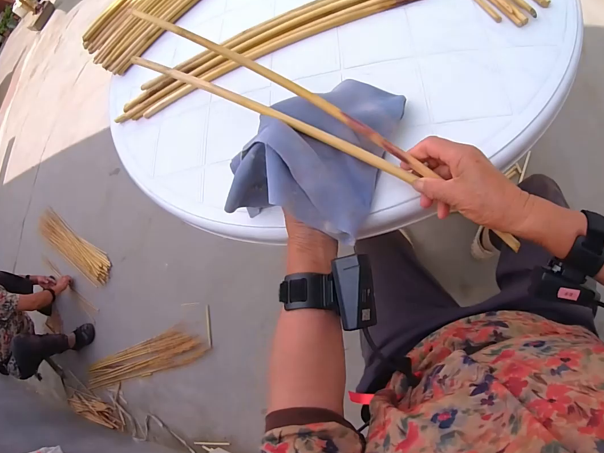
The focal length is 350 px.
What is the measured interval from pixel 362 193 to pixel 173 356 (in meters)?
1.237

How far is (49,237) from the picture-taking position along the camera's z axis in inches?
70.37

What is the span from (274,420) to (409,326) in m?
0.297

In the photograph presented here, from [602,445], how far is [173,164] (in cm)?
57.4

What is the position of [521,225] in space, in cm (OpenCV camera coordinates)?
(18.7, 0.0, 25.9)

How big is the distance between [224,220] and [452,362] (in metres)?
0.321

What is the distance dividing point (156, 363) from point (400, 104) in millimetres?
1420

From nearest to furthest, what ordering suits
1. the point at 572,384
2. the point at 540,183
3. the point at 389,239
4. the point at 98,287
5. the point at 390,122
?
the point at 572,384 → the point at 390,122 → the point at 540,183 → the point at 389,239 → the point at 98,287

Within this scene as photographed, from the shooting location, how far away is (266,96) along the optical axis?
461 millimetres

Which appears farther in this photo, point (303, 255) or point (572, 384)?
point (303, 255)

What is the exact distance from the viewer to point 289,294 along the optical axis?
34.2 centimetres

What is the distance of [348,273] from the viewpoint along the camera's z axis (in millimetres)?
324

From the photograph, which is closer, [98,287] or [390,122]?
[390,122]

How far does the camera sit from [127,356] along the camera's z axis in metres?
1.423

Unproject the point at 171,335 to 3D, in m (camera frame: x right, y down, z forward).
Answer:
(-0.541, 0.441, 1.320)

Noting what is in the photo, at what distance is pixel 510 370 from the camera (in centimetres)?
24.3

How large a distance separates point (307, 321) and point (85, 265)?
67.49 inches

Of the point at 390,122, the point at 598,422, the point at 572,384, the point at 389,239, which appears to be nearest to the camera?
the point at 598,422

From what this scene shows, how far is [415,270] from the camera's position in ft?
1.963

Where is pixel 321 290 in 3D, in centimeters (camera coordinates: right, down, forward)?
(1.9, 6.3, 34.1)

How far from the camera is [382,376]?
1.544ft

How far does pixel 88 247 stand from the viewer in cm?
160.6
